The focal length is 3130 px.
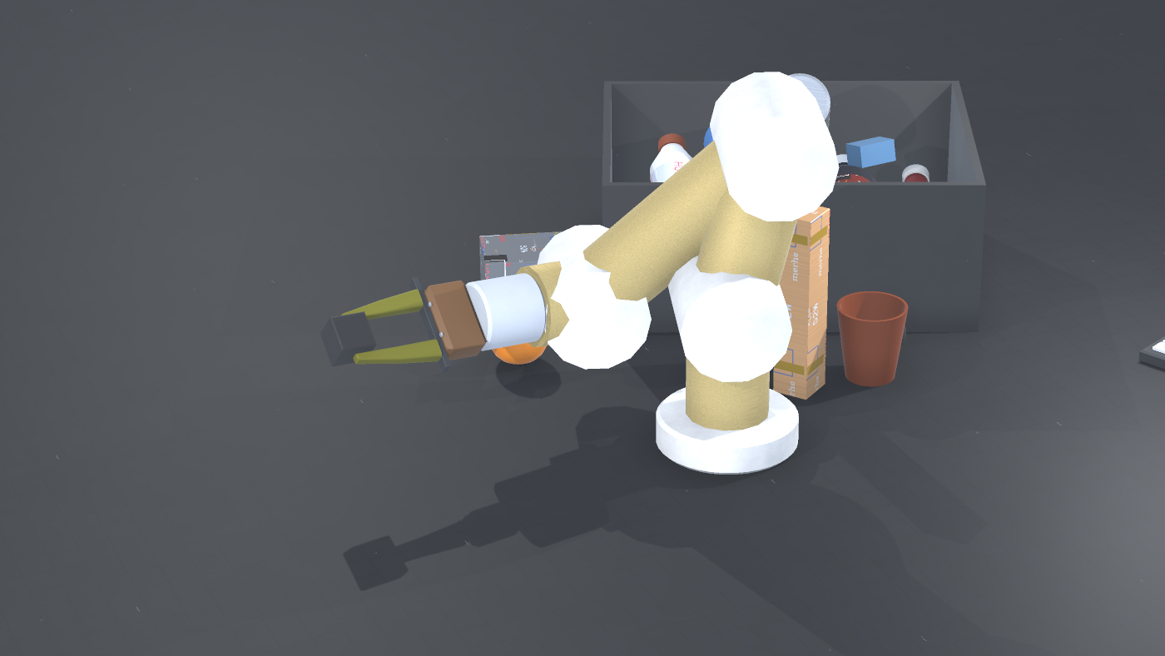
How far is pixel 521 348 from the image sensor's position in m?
3.24

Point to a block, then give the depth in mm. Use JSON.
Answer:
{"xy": [870, 151], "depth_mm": 3427}

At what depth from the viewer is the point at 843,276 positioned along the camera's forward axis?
10.866 feet

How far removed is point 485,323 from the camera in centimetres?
307.2

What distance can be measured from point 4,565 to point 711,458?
0.68 metres

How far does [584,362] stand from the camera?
10.249 ft

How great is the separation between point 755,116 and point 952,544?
1.445ft

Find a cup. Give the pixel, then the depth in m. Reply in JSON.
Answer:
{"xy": [871, 335], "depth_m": 3.189}

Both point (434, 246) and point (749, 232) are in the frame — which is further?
point (434, 246)

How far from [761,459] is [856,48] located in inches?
46.55

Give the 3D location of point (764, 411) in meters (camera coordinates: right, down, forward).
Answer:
(0.178, 0.082, 3.077)

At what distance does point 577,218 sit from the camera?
3.62 metres

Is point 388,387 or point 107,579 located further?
point 388,387

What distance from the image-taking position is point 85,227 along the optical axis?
3603 mm

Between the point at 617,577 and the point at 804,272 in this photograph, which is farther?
the point at 804,272

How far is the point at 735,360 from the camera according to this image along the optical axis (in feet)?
9.88

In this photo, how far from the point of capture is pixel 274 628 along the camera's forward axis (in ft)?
9.19

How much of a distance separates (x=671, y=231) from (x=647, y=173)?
0.56 meters

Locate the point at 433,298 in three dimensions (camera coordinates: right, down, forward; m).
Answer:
(-0.146, -0.029, 3.073)
